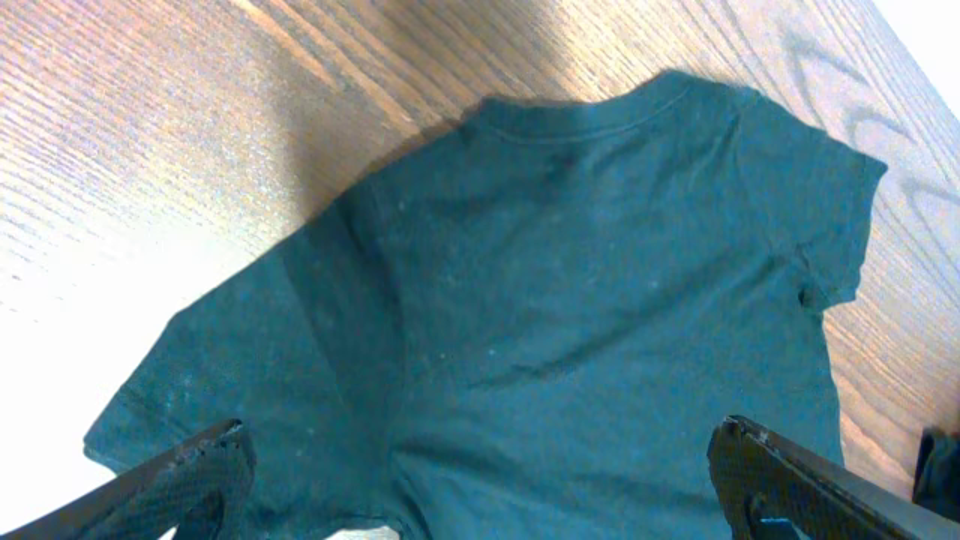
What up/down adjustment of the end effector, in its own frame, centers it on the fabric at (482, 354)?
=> 102 mm down
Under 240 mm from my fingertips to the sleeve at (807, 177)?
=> no
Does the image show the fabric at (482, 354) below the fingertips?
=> no
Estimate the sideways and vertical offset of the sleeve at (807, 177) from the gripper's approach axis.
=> 273 mm right, 36 mm down
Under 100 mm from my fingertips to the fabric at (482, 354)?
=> no
